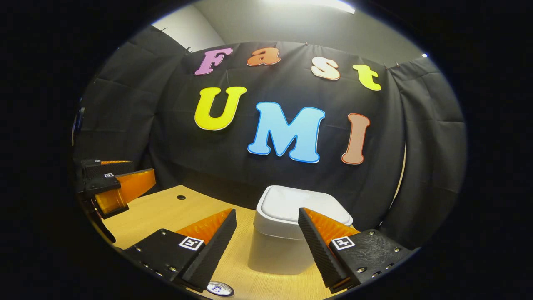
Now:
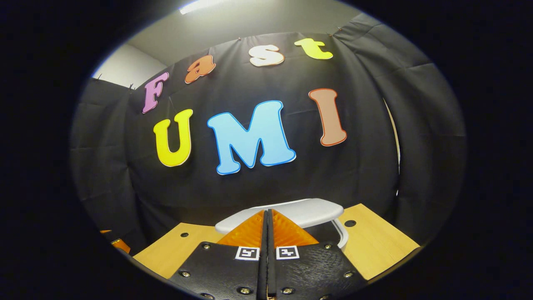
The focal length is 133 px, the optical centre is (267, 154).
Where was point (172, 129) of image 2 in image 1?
[220, 98]
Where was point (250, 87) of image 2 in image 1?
[304, 90]
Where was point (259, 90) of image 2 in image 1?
[309, 96]
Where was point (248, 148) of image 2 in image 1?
[284, 139]
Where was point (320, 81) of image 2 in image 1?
[361, 107]
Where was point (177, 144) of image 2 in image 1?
[220, 112]
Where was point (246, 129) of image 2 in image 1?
[288, 123]
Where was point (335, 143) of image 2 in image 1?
[352, 163]
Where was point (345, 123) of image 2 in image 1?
[366, 149]
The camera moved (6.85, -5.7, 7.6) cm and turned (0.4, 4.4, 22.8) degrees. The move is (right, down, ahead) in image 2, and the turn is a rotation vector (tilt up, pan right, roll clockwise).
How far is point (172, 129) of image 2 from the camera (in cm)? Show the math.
Same point in image 1: (220, 98)
Lens distortion: too large to triangulate
Depth by eye ≈ 56.5 cm
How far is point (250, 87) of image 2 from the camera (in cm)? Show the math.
Same point in image 1: (304, 90)
Lens distortion: too large to triangulate
Depth by eye ≈ 54.8 cm
